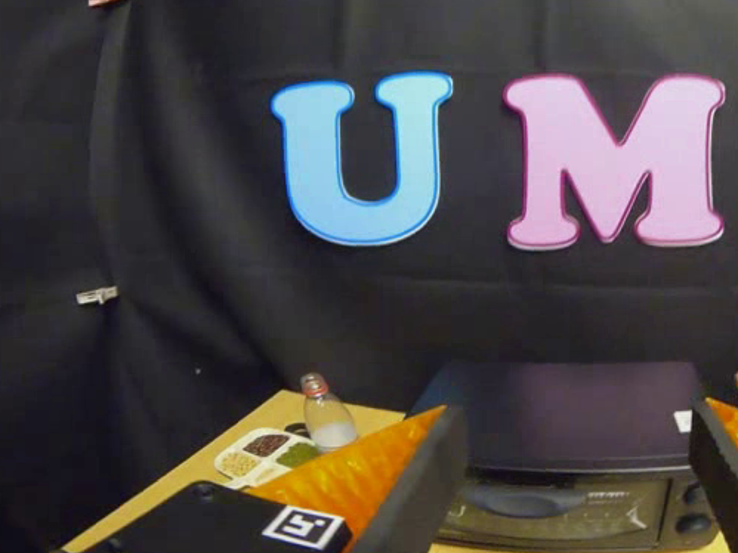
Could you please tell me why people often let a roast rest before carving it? Resting helps the meat keep its juices when it is cut.
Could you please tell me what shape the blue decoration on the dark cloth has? It is shaped like a capital letter U.
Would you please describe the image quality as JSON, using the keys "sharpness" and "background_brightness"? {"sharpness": "slightly soft", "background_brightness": "dark"}
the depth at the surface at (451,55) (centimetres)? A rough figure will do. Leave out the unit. 65
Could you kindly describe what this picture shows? A gripper with orange and black fingers reaches toward a dark toaster oven on a wooden table, beside a bottle and a divided tray of food, with large colourful letters on a black cloth behind.
